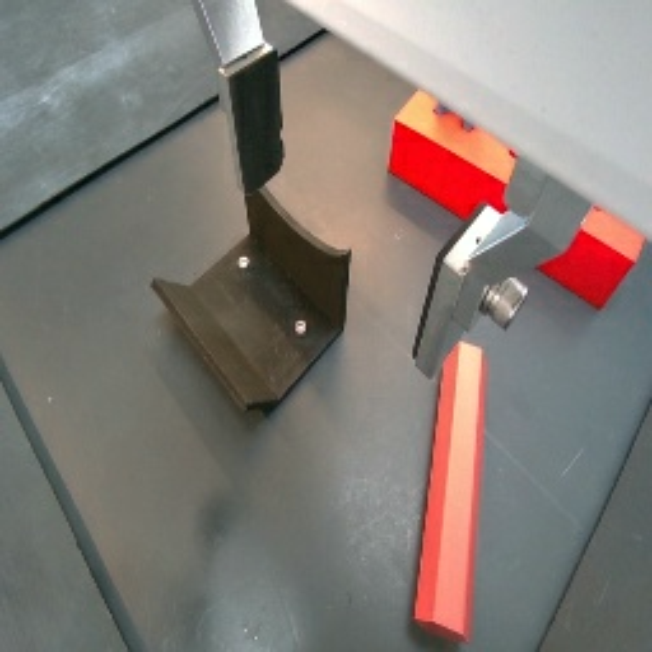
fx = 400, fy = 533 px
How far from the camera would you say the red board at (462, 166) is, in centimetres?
about 37.4 cm
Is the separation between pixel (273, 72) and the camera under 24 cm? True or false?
true
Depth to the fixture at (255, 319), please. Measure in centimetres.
about 33.8 cm
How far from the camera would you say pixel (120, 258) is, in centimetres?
about 37.6 cm
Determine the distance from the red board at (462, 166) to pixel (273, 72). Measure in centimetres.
about 27.1 cm
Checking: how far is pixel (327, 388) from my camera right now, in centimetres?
about 31.9 cm
